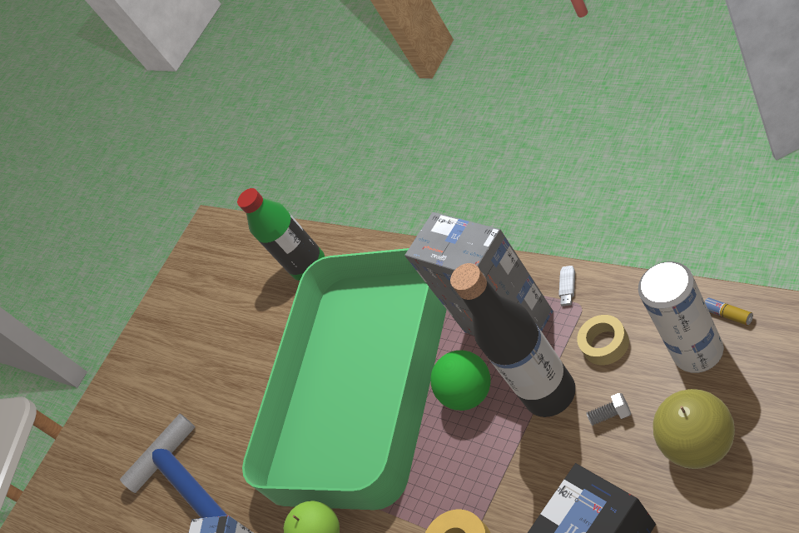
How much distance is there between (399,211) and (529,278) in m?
1.42

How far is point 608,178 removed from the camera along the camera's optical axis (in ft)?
7.61

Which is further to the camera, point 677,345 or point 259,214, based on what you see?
point 259,214

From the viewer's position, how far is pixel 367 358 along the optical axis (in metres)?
1.29

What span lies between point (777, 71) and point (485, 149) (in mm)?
764

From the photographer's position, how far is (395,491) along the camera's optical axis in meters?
1.16

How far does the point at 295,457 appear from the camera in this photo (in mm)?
1259

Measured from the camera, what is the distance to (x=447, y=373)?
1.15 metres

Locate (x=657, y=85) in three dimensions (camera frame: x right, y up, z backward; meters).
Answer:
(0.587, 0.413, -2.411)

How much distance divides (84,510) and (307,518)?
39.2cm

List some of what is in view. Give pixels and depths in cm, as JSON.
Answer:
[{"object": "ball", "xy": [460, 380], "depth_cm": 114.2}, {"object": "bottle", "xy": [514, 345], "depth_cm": 103.4}]

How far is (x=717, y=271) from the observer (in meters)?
2.06

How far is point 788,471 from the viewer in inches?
38.87

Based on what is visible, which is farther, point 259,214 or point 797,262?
point 797,262

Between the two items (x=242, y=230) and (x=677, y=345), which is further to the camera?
(x=242, y=230)

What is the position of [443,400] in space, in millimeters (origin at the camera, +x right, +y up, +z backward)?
(48, -147, -1158)

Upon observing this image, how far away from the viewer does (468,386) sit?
1.14 m

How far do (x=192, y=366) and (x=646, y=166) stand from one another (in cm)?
123.4
